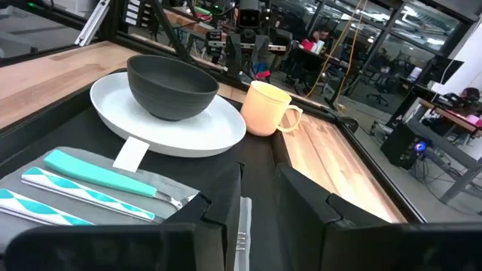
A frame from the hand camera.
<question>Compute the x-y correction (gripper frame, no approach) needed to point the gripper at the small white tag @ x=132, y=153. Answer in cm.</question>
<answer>left by 13.7 and down by 6.6</answer>
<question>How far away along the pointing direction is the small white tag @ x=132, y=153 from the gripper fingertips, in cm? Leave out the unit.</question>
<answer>16.5</answer>
